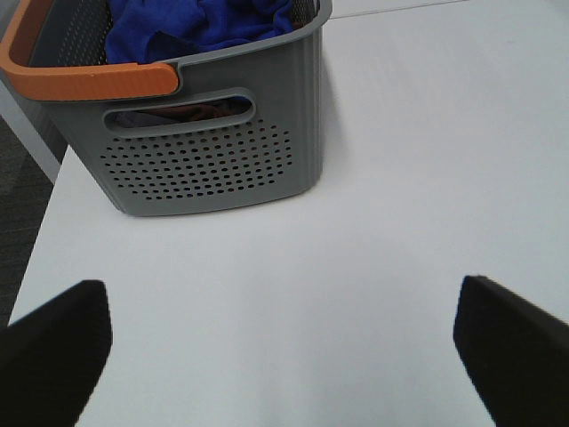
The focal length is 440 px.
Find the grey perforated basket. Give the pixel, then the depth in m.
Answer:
(213, 143), 0.378 m

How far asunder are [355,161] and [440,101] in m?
0.145

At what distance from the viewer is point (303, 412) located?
13.07 inches

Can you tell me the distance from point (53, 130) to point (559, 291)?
0.607m

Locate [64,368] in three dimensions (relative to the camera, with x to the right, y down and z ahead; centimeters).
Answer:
(-4.8, 3.8, 9.7)

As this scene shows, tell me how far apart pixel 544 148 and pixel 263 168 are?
309 millimetres

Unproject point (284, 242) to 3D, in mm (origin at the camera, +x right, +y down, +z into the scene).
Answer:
(2, 48, 432)

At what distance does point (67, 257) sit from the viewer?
1.460ft

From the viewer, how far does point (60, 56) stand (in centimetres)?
42.0

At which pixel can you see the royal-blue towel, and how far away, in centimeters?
(191,26), 52.4 centimeters

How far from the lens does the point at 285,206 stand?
1.511ft

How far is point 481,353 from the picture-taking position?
0.109 meters

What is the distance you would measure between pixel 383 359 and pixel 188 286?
0.184 meters

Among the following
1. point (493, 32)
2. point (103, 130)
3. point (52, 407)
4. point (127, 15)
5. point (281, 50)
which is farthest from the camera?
point (493, 32)

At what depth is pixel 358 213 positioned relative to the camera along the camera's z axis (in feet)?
1.465

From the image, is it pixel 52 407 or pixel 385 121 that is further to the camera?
pixel 385 121

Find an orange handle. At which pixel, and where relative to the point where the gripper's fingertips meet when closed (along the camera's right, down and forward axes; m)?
(89,82), offset (-0.136, -0.110, 0.190)

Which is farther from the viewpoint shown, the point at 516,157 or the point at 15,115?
the point at 15,115

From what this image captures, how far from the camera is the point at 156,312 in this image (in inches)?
15.62

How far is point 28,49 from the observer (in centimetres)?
36.7
